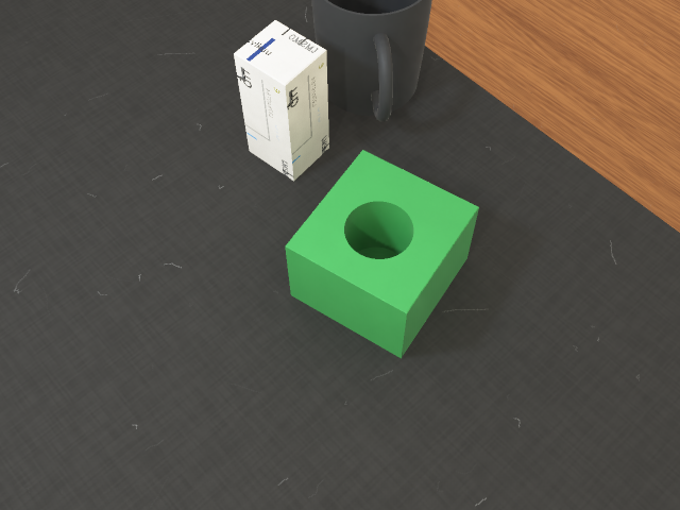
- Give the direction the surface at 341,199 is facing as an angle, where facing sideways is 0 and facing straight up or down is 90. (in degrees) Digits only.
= 90
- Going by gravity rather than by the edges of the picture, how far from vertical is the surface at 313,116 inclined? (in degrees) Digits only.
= 0
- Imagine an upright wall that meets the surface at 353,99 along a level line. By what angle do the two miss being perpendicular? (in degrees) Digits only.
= 86
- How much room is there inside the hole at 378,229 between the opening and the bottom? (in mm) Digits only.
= 55
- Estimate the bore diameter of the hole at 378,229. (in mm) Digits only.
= 44
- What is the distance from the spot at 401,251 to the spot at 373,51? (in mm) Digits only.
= 145
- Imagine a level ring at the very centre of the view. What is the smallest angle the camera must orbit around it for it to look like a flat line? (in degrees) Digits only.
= 58
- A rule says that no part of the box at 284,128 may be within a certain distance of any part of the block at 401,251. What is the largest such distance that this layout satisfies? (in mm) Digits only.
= 52
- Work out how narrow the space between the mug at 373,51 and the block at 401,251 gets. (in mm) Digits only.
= 46
